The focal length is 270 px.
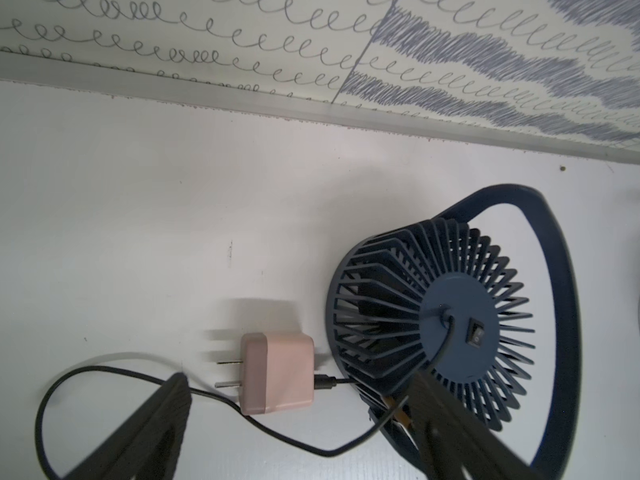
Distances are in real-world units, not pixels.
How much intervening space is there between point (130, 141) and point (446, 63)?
247 millimetres

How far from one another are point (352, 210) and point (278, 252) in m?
0.072

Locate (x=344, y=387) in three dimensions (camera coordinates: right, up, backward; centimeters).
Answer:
(1.7, -10.2, -20.4)

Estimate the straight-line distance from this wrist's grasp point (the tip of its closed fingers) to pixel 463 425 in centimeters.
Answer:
4.9

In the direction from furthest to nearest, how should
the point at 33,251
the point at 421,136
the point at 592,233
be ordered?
the point at 592,233, the point at 421,136, the point at 33,251

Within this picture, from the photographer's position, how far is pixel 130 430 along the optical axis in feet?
0.217

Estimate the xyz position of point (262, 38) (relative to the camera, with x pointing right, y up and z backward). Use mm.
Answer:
(-39, 126, -174)

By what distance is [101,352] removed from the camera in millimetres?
156

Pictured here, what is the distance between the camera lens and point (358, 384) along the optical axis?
0.184 metres

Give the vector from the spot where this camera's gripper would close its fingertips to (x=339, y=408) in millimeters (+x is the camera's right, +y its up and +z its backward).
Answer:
(20, -66, -105)

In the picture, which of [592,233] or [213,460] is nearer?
[213,460]

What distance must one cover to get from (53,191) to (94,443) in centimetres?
14.5

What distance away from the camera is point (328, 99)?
0.800 feet

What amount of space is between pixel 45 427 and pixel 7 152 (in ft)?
0.514

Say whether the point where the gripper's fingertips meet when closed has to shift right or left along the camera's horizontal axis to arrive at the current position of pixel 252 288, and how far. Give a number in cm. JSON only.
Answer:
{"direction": "left", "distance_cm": 4.2}

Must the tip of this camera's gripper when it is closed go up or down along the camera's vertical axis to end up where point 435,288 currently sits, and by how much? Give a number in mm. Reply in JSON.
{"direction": "up", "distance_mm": 22}

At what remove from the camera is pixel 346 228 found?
224 millimetres

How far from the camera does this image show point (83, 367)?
15.2cm

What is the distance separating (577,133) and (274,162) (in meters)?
0.397

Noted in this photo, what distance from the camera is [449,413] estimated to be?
0.250 ft

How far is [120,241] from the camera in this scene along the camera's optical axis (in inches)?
6.61

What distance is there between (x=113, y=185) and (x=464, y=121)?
1.114ft

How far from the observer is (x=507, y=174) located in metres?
0.305

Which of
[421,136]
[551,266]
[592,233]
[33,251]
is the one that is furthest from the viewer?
[592,233]

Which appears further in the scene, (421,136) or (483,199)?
(421,136)

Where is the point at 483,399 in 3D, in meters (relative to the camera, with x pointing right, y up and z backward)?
(0.095, -0.087, -0.167)
